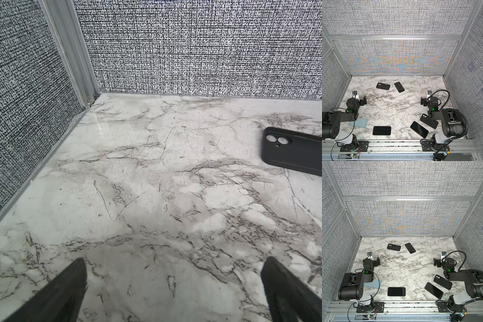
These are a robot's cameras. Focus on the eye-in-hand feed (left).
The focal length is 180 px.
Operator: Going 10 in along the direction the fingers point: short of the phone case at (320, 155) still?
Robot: No.
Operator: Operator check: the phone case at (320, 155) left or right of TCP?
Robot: right
